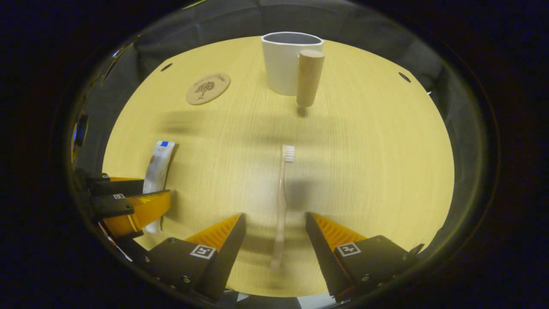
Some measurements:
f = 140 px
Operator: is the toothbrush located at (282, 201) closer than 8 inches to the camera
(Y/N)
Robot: Y
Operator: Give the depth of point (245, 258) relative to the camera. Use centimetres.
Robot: 13
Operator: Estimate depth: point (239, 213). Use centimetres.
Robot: 14
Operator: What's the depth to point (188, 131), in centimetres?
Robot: 17
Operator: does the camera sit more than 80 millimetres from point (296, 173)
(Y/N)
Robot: Y
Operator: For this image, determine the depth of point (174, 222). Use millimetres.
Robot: 139
